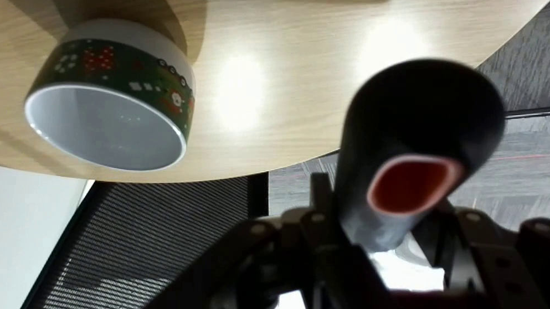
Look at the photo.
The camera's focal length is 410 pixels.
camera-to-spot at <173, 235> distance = 0.771 metres
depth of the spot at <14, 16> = 0.354 metres
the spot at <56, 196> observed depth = 1.731 metres
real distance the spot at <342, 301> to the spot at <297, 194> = 2.398 metres
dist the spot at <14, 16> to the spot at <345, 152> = 0.364 metres
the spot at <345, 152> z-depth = 0.102 metres
